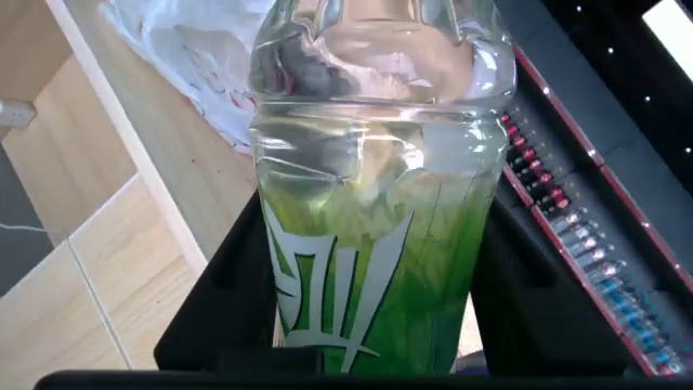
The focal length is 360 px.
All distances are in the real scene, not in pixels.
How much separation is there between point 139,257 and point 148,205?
0.047 metres

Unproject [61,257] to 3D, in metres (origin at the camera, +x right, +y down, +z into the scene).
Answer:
(-0.282, 0.062, 0.349)

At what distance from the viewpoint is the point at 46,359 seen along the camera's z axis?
0.378 meters

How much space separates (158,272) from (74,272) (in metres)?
0.120

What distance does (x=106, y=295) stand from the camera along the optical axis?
324mm

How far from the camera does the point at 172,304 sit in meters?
0.292

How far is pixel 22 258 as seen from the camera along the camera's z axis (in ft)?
3.297

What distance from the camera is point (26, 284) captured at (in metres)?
0.380

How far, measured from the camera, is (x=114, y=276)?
12.49 inches

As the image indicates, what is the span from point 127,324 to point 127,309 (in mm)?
15

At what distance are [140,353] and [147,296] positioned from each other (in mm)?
59

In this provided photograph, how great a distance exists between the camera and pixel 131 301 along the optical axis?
0.311 meters

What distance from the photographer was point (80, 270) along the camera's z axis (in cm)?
33.8

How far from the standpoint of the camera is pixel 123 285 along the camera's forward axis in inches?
12.31

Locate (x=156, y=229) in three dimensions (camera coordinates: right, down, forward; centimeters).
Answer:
(-15.8, 2.9, 29.4)

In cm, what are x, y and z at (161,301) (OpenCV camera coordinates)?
(-15.4, 9.0, 29.6)
